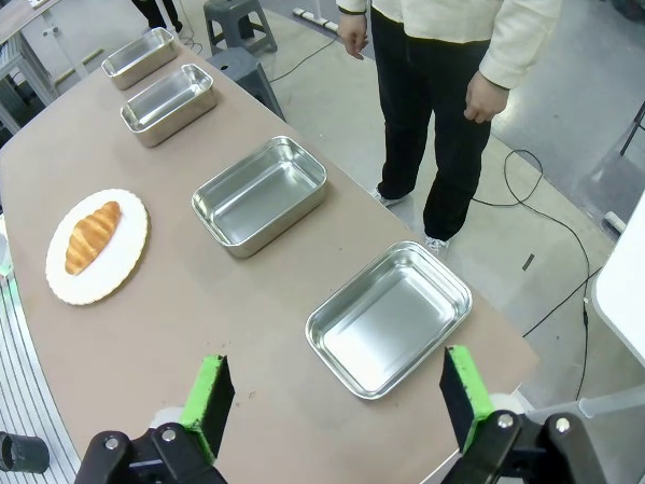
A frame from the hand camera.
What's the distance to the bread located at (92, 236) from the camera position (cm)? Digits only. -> 56.9
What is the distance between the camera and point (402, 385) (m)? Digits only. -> 0.455
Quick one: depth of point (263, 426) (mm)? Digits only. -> 445
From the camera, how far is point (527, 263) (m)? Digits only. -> 1.442
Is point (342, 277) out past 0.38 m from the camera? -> Yep
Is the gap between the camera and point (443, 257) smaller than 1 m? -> Nope
